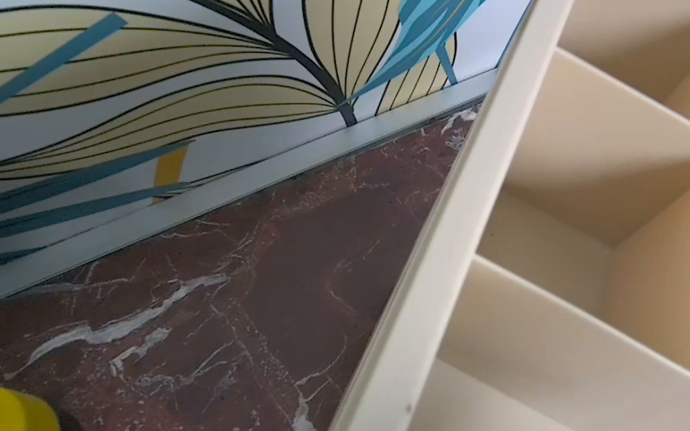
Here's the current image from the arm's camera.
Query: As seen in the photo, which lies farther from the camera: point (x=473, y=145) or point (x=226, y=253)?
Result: Point (x=226, y=253)
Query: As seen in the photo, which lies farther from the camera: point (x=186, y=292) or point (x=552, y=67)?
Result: Point (x=186, y=292)
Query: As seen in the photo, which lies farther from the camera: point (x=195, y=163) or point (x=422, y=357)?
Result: Point (x=195, y=163)
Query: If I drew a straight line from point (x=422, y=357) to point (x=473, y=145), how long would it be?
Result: 3.8 cm
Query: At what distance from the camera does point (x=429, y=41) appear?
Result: 42.9 cm
